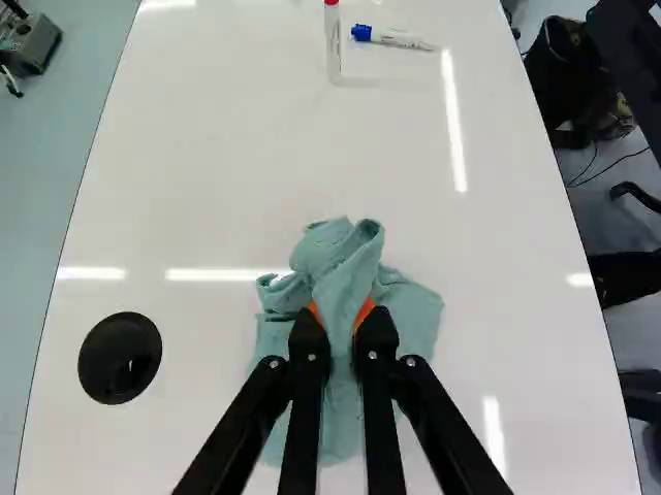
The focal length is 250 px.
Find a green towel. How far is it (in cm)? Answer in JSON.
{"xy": [341, 272], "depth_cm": 13.1}
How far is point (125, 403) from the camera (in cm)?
23.7
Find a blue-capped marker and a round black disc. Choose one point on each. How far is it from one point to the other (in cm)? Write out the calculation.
Blue-capped marker: pixel (390, 39), depth ≈ 35.0 cm
Round black disc: pixel (120, 359), depth ≈ 24.6 cm
Gap in the image plane ≈ 51.4 cm
Depth gap = 35.0 - 24.6 = 10.4 cm
Total distance = √(gap in the image plane² + depth gap²) = √(51.4² + 10.4²) = 52.4 cm
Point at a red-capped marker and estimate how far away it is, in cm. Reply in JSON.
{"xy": [333, 43], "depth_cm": 29.0}
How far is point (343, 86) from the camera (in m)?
0.34
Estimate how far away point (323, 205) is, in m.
0.29
